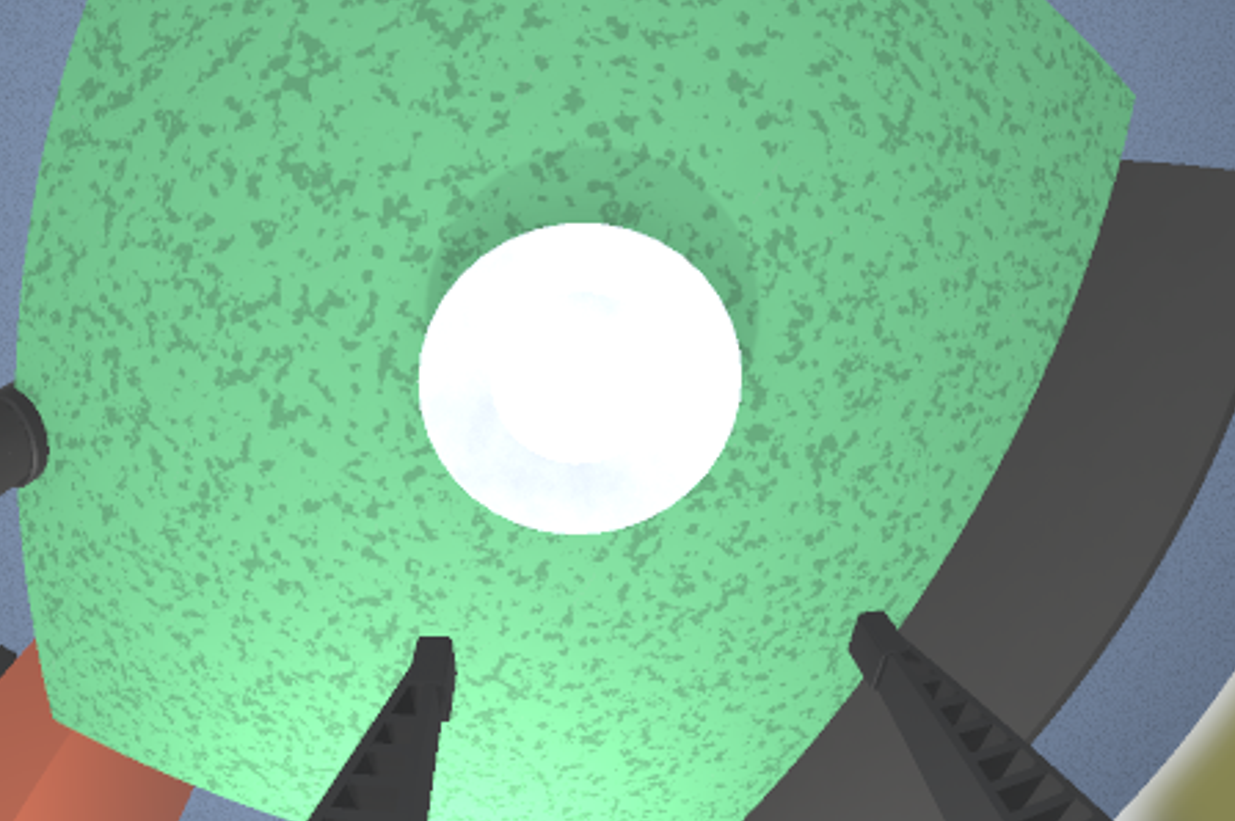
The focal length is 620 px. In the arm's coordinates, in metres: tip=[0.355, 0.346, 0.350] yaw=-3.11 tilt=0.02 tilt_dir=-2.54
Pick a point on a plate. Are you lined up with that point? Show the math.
Plate: at (580, 378)
Where the gripper would land: (581, 371)
Offset right in the image: about -0.001 m
Offset up in the image: about -0.006 m
Image right, in the arm's axes = (cos(yaw), sin(yaw)) = (cos(-3.11), sin(-3.11)) = (-1.000, -0.032)
Image up, in the arm's axes = (-sin(yaw), cos(yaw)) = (0.032, -1.000)
Move = offset right * image right + offset up * image up = -0.001 * (-1.000, -0.032) + (-0.006) * (0.032, -1.000) = (0.001, 0.006) m
Target = tip + move = (0.355, 0.346) + (0.001, 0.006) = (0.356, 0.352) m
Distance to move = sqrt(0.001^2 + 0.006^2) = 0.006 m
Lined up (within 0.02 m)? 0.006 < 0.02, so yes
